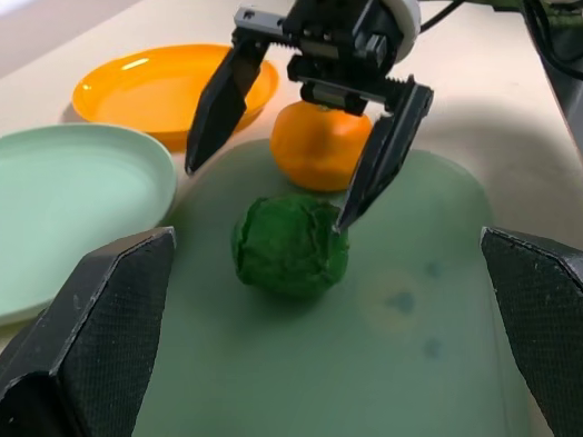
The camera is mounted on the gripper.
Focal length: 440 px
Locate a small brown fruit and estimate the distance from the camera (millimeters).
small brown fruit not found
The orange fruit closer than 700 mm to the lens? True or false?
true
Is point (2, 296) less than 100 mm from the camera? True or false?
false
